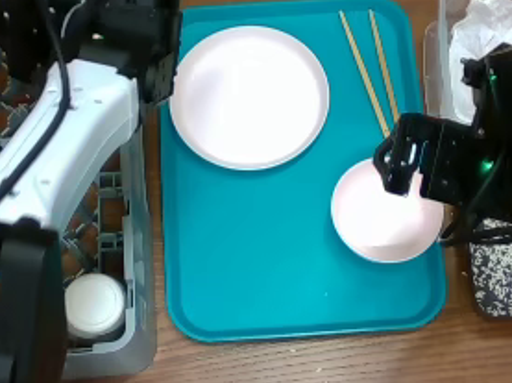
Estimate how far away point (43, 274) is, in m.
0.469
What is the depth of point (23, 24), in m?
0.704
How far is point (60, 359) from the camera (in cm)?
53.4
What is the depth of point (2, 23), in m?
0.785
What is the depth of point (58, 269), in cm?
49.3
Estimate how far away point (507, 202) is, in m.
0.630
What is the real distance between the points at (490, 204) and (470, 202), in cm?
2.5
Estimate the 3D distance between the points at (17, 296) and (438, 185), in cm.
34.6
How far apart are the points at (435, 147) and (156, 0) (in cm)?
25.2
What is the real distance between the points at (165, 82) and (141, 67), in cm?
5.4
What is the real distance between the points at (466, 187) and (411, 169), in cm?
4.6
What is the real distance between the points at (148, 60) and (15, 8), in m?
0.167
